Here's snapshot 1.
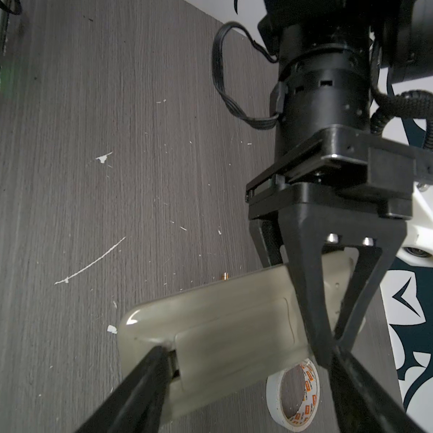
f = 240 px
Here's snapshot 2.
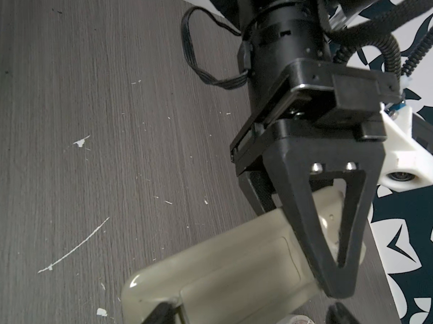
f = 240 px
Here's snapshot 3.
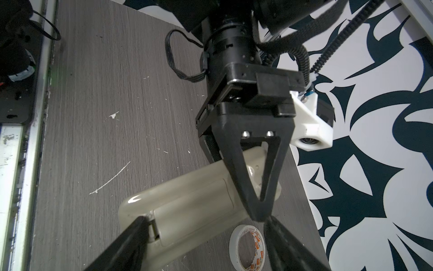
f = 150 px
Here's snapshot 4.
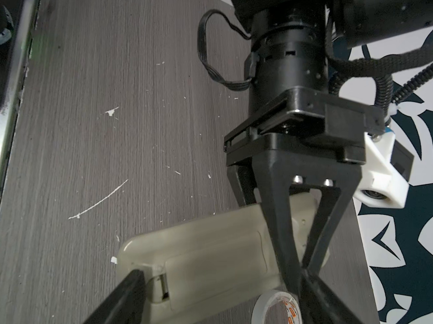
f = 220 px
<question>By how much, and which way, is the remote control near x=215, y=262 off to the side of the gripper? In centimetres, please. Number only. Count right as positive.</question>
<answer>-0.3</answer>
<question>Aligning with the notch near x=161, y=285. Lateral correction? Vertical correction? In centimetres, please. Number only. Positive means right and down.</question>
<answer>-2.9, +1.6</answer>
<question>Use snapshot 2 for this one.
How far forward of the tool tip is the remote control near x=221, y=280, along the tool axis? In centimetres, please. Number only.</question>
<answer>1.6</answer>
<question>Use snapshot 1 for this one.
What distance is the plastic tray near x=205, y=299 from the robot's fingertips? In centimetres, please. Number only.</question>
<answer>3.0</answer>
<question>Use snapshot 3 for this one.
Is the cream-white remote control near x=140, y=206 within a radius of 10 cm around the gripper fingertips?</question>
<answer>yes</answer>
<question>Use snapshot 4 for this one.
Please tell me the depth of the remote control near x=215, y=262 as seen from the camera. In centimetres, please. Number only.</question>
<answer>11.8</answer>
